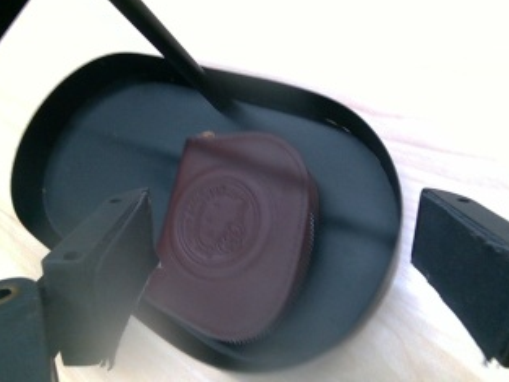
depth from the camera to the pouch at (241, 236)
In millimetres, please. 179
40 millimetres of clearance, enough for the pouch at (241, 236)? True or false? false
